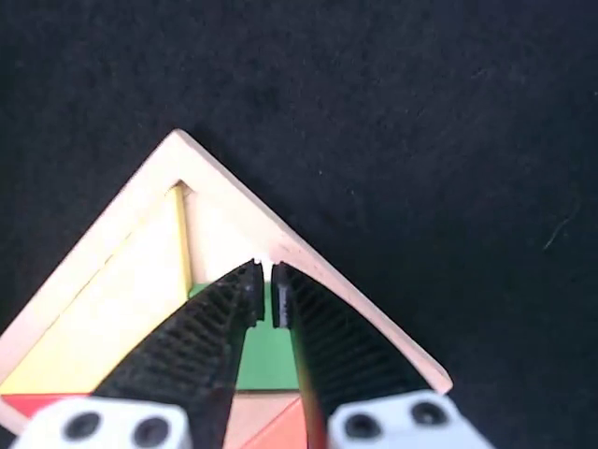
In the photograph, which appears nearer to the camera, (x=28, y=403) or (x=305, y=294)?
(x=305, y=294)

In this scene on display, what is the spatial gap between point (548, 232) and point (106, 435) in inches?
5.26

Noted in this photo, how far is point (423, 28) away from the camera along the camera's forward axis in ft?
0.401

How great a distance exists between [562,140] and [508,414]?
98mm

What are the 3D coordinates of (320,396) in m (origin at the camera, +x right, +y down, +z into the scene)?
(0.005, 0.034, 0.083)

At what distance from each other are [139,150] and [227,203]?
0.032 m

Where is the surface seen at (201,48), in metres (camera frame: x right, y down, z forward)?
(-0.027, -0.050, 0.124)

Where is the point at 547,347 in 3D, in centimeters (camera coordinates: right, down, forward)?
(8.7, 4.4, 14.7)

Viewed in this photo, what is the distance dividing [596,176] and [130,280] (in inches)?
5.86

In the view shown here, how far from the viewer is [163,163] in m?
0.125

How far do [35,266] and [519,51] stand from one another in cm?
16.5

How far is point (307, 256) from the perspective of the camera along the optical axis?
0.439 feet

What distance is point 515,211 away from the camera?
135 millimetres

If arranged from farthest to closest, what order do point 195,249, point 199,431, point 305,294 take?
point 195,249 > point 305,294 > point 199,431

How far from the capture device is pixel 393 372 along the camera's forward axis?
87 millimetres

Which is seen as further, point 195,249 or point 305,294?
point 195,249

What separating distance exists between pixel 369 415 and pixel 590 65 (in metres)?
0.118

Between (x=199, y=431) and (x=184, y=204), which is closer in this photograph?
(x=199, y=431)

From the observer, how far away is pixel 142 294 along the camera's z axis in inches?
5.37

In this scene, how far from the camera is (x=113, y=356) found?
0.142 meters

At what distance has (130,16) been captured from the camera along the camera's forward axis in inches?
4.83

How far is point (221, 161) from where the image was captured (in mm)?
132

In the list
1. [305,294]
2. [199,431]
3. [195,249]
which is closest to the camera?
[199,431]
